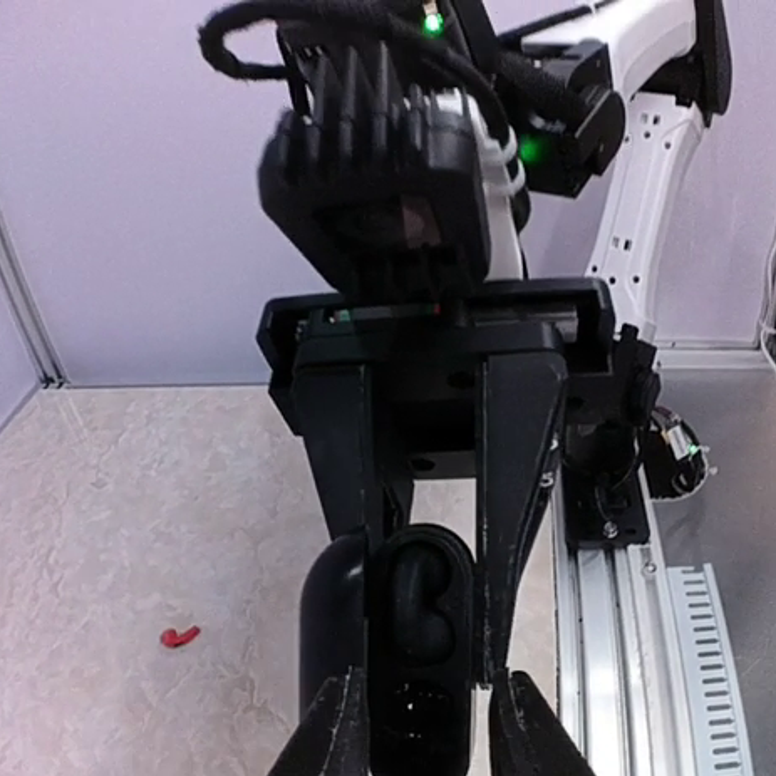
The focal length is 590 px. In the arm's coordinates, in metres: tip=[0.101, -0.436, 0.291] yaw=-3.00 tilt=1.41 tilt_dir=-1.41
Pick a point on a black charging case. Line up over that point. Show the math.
Black charging case: at (418, 703)
Where the gripper would land: (438, 757)
Offset right in the picture ≈ -0.004 m
Offset up in the picture ≈ 0.011 m
Picture right, in the arm's axes = (cos(yaw), sin(yaw)) = (cos(-3.00), sin(-3.00)) = (-0.990, -0.141)
Picture up, in the arm's axes = (-sin(yaw), cos(yaw)) = (0.141, -0.990)
Move = offset right · picture right + offset up · picture up = -0.004 · (-0.990, -0.141) + 0.011 · (0.141, -0.990) = (0.006, -0.010) m
Target = tip + move = (0.101, -0.436) + (0.006, -0.010) = (0.107, -0.446) m
Length of the move = √(0.006² + (-0.010)²) = 0.012 m
Already lined up (within 0.02 m)? 0.012 < 0.02, so yes
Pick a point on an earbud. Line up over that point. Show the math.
Earbud: at (421, 605)
Where the gripper would land: (438, 757)
Offset right in the picture ≈ -0.001 m
Offset up in the picture ≈ 0.025 m
Picture right, in the arm's axes = (cos(yaw), sin(yaw)) = (cos(-3.00), sin(-3.00)) = (-0.990, -0.141)
Picture up, in the arm's axes = (-sin(yaw), cos(yaw)) = (0.141, -0.990)
Move = offset right · picture right + offset up · picture up = -0.001 · (-0.990, -0.141) + 0.025 · (0.141, -0.990) = (0.005, -0.025) m
Target = tip + move = (0.101, -0.436) + (0.005, -0.025) = (0.106, -0.461) m
Length of the move = √(0.005² + (-0.025)²) = 0.025 m
Already lined up (within 0.02 m)? 0.025 ≥ 0.02, so no
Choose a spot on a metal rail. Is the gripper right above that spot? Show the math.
Metal rail: at (619, 639)
Where the gripper would land: (438, 757)
Offset right in the picture ≈ 0.118 m
Offset up in the picture ≈ 0.170 m
Picture right, in the arm's axes = (cos(yaw), sin(yaw)) = (cos(-3.00), sin(-3.00)) = (-0.990, -0.141)
Picture up, in the arm's axes = (-sin(yaw), cos(yaw)) = (0.141, -0.990)
Move = offset right · picture right + offset up · picture up = 0.118 · (-0.990, -0.141) + 0.170 · (0.141, -0.990) = (-0.093, -0.185) m
Target = tip + move = (0.101, -0.436) + (-0.093, -0.185) = (0.008, -0.621) m
Length of the move = √((-0.093)² + (-0.185)²) = 0.207 m
Lined up (within 0.02 m)? 0.207 ≥ 0.02, so no
